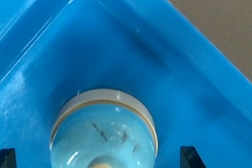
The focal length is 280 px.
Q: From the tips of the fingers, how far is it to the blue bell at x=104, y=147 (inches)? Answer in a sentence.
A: The distance from the fingertips to the blue bell at x=104, y=147 is 1.1 in.
